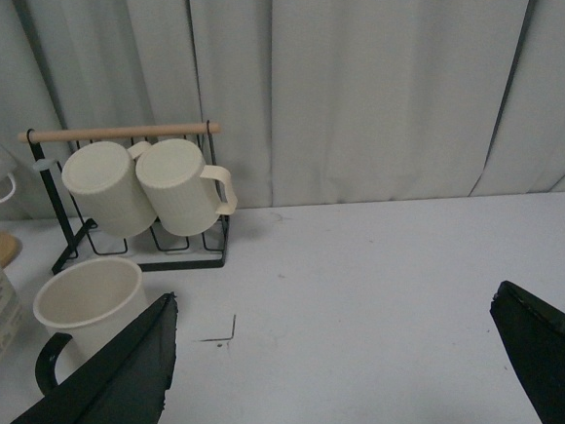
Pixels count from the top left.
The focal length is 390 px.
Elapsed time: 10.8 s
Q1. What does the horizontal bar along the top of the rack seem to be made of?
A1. Light-coloured wood

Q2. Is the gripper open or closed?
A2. The gripper is open.

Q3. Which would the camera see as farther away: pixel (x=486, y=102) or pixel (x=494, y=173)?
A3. pixel (x=494, y=173)

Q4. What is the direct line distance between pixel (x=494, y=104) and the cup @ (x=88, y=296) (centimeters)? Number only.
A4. 58.8

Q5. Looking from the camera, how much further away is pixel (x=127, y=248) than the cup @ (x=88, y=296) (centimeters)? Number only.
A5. 13.9

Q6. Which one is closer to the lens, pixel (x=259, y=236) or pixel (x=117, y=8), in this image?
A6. pixel (x=117, y=8)

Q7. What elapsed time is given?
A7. 10.8 seconds

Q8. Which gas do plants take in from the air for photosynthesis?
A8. Plants take in carbon dioxide for photosynthesis.

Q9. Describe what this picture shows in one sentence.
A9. A gripper reaches over a white tabletop with pale mugs on the left, some of them on a rack, in front of a light curtain.

